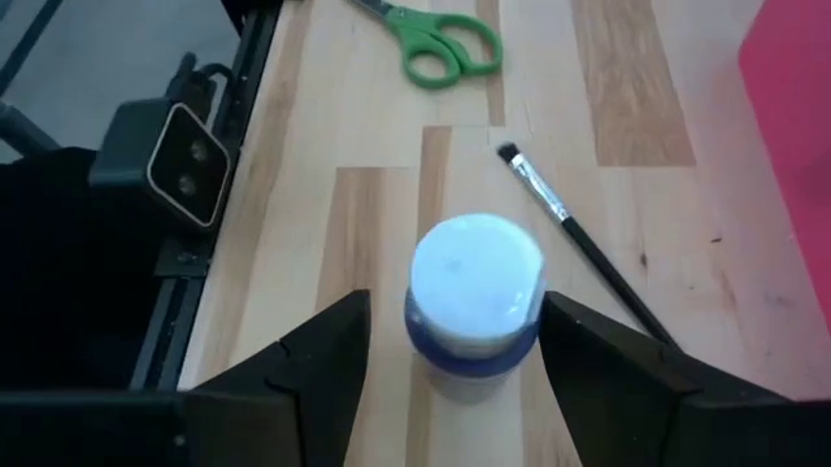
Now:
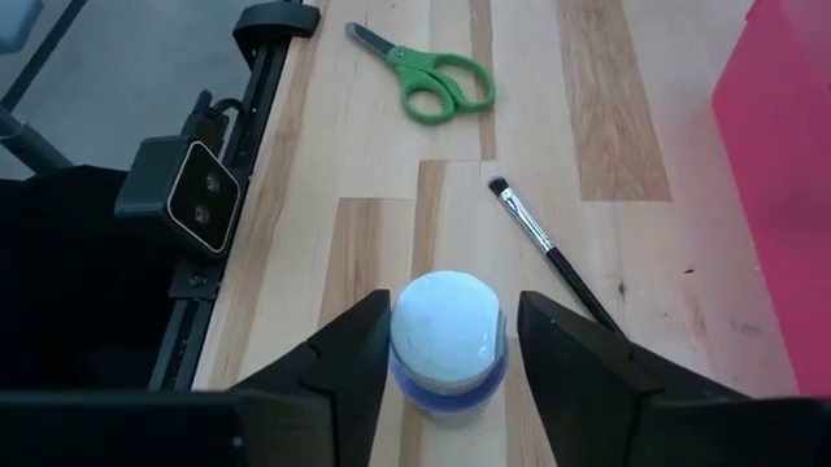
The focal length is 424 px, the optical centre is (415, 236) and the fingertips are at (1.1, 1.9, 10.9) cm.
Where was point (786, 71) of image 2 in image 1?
out of view
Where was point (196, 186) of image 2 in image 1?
[180, 153]
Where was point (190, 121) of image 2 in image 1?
[173, 85]
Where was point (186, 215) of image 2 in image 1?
[169, 185]
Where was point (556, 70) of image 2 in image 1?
[567, 29]
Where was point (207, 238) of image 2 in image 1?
[193, 210]
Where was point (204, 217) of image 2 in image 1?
[190, 188]
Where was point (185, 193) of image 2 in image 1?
[167, 161]
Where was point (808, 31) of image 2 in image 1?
out of view
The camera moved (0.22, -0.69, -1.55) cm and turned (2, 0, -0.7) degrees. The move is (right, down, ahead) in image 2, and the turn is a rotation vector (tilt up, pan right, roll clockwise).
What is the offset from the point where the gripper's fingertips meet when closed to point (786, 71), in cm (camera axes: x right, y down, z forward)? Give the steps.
Match in image 1: out of view, so can't triangulate
Estimated depth ≈ 18.2 cm
Right of the camera ≈ 16.1 cm
Down from the camera ≈ -7.1 cm
Offset = (right, down, depth) - fingertips = (16.1, -7.1, 18.2) - (1.1, 1.9, 10.9) = (15.0, -9.0, 7.3) cm
Is that point where the fingertips would close? no
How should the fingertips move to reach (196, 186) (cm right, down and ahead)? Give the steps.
Match in image 1: (180, 153)
Lens distortion: small
Without the rotation = (180, 153) rotated by (-2, 0, 0.7) degrees = (182, 165)
Shift in y = 165 - 186 = -21 px
Pixels from centre = 165 - 236 = -71 px
Depth = (focal length * move down - pixels from centre * move ahead) / shift = (424 * (-0.69) - (-71) * (-1.55)) / (-21) = (-292.56 - 110.05) / (-21) = -402.61 / (-21) = 19.2 cm
Right of the camera = (x - centre x) * depth / focal length = (196 - 415) * 19.2 / 424 = -9.9 cm
Down from the camera = (y - centre y) * depth / focal length = (186 - 236) * 19.2 / 424 = -2.3 cm
Offset = (right, down, depth) - fingertips = (-9.9, -2.3, 19.2) - (1.1, 1.9, 10.9) = (-11.0, -4.2, 8.3) cm
Is that point where the fingertips would close? no
